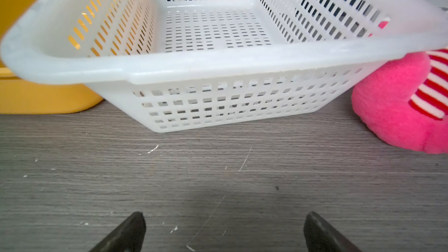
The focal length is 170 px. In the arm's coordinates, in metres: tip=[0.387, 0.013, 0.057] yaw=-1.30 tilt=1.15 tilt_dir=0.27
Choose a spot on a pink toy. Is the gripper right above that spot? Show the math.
Pink toy: at (413, 100)
Where the gripper would land: (227, 232)
Error right in the image ≈ 0.157 m
Error up in the image ≈ 0.085 m
Image right, in the arm's axes = (cos(yaw), sin(yaw)) = (cos(-1.30), sin(-1.30)) = (0.267, -0.964)
Image up, in the arm's axes = (-sin(yaw), cos(yaw)) = (0.964, 0.267)
Move = error right × image right + error up × image up = 0.157 × (0.267, -0.964) + 0.085 × (0.964, 0.267) = (0.124, -0.129) m
New position = tip + move = (0.387, 0.013) + (0.124, -0.129) = (0.511, -0.116) m
Length of the move = √(0.124² + (-0.129)²) = 0.179 m
Lined up (within 0.02 m)? 0.179 ≥ 0.02, so no
